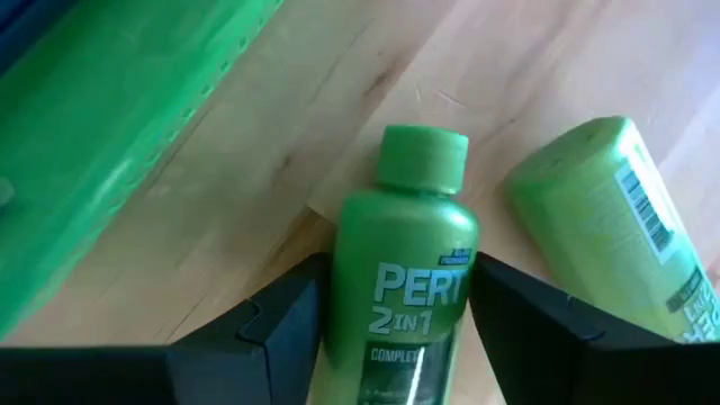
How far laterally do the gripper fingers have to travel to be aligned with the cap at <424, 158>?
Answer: About 3 mm to the right.
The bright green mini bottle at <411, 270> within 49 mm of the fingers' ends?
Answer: yes
